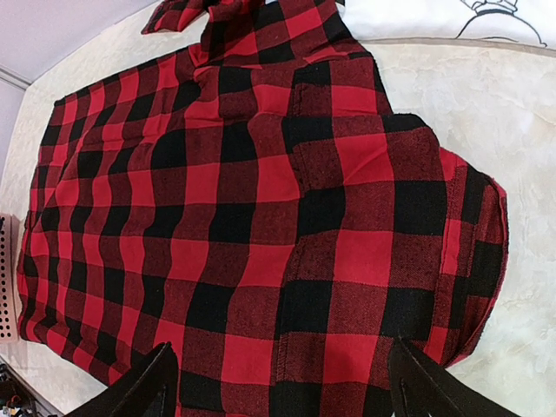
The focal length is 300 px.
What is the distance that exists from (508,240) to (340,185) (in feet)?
0.454

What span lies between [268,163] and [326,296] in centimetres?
12.0

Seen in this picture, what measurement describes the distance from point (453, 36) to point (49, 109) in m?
0.690

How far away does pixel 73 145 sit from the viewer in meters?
0.383

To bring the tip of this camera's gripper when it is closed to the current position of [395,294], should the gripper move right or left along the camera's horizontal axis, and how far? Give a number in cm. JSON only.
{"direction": "right", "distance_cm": 8.0}

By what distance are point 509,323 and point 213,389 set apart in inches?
9.53

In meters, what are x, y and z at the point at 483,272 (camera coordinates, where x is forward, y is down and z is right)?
(0.175, 0.046, 0.146)

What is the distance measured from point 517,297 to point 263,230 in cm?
21.9

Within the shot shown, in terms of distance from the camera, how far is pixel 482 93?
20.6 centimetres

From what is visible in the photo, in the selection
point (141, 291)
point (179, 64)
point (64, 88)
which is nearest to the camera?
point (141, 291)

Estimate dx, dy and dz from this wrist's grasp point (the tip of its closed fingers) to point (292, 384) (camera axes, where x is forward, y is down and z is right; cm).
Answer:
(10.1, 7.9, 0.8)

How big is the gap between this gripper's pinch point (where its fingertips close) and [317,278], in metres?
0.120

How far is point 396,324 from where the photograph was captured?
0.609 ft

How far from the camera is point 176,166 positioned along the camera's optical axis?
289 mm

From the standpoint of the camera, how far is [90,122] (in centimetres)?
37.6

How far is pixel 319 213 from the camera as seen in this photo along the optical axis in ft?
0.753

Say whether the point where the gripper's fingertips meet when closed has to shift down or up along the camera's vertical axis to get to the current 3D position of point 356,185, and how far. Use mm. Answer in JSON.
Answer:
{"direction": "up", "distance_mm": 69}

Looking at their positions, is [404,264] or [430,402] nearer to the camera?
[430,402]

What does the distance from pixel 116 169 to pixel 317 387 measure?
0.316m

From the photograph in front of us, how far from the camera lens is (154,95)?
0.334m

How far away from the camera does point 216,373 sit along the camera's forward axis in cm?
20.8

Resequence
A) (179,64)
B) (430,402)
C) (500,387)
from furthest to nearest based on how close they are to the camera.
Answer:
(179,64) → (500,387) → (430,402)

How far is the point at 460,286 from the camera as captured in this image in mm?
177

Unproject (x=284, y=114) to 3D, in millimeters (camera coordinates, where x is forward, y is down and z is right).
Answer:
(248, -81, 4)

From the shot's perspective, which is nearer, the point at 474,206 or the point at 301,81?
the point at 474,206

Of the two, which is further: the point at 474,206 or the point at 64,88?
the point at 64,88

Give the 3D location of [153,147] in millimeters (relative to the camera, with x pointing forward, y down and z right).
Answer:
(298, -66, -137)
